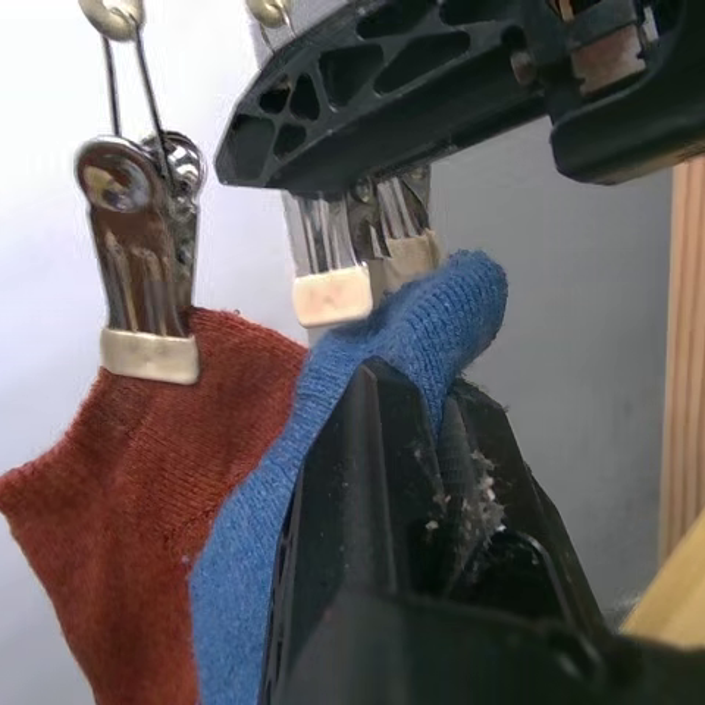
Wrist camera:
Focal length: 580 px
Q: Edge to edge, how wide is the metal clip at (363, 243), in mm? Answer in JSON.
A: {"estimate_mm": 31}
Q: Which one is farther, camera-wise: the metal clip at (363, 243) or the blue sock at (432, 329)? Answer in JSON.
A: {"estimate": "metal clip"}
